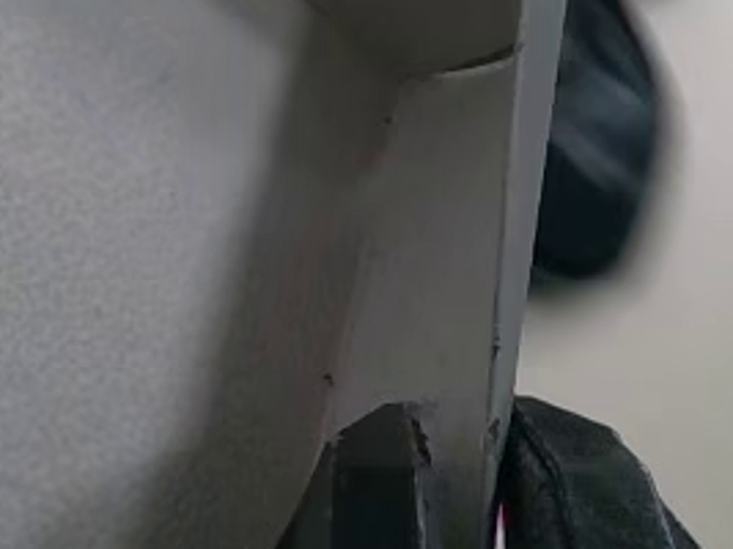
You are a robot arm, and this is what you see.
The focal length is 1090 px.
Q: Quick one: depth of the surface at (388, 248), in inches? Roughly is fine. Format: JSON
A: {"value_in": 5}
Q: From the camera, how far is the case near (28, 328), in inches? Roughly is fine. Format: JSON
A: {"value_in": 4}
Q: Which is further off, the surface at (566, 435) or the surface at (407, 135)? Format: JSON
A: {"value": "surface at (407, 135)"}
Q: Is the surface at (638, 511) set back farther from the camera than the surface at (193, 262)? Format: JSON
A: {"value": false}
Q: Estimate the true distance between the surface at (407, 135) and the case near (28, 328). In inches, please. Roughly is fine. Format: JSON
A: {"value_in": 2}
Q: In this picture, how far from the camera is the surface at (322, 275), in inches? Roughly is fine. Format: JSON
A: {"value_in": 5}
Q: What's the z-distance of the surface at (610, 503) from the camera, in inches? Roughly is fine. Format: JSON
A: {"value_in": 3}
Q: How far off is the surface at (193, 262) from the surface at (610, 503), in inches? Roughly is fine. Format: JSON
A: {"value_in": 2}
